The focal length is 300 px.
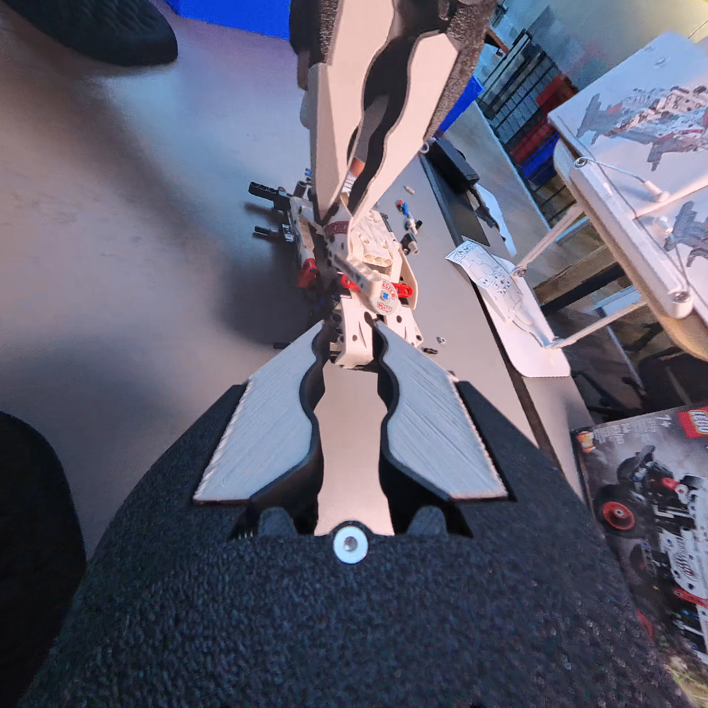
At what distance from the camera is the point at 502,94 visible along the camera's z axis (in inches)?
175.04

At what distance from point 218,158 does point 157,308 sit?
18.0 centimetres

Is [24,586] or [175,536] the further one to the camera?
[24,586]

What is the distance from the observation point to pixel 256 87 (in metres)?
0.370

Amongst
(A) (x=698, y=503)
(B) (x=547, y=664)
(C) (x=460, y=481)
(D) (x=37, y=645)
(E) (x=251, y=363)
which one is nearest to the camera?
(B) (x=547, y=664)

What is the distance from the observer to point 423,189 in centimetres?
49.1

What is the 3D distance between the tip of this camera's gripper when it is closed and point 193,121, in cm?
29.2

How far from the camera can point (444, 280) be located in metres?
0.399

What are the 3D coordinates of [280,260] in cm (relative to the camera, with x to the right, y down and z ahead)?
(-6.5, -8.3, 26.4)

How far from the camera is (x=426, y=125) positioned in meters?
0.160

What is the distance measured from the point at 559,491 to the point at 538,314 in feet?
1.706

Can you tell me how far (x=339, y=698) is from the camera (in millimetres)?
37

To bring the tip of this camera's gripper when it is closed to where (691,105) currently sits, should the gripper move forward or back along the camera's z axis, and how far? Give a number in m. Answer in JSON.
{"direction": "forward", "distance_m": 0.159}

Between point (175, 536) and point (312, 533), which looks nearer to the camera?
point (175, 536)

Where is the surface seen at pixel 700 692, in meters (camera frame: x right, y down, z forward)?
(0.260, 0.254, 0.223)

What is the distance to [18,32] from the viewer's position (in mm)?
228

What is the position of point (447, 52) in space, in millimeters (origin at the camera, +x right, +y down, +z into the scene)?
(46, -149, 147)

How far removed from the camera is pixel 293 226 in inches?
8.99

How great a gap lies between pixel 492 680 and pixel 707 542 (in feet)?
1.233

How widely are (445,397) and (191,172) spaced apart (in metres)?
0.291

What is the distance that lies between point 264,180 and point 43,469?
0.946 ft

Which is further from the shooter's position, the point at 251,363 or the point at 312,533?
the point at 251,363

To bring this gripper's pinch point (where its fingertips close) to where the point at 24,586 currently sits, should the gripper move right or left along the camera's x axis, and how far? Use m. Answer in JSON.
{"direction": "left", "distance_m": 0.118}

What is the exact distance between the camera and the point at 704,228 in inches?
11.36

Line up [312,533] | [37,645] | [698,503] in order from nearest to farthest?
[37,645]
[312,533]
[698,503]

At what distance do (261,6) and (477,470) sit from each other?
0.618m

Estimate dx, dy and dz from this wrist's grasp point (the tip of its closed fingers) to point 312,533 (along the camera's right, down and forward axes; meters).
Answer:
(-0.025, 0.122, 0.026)
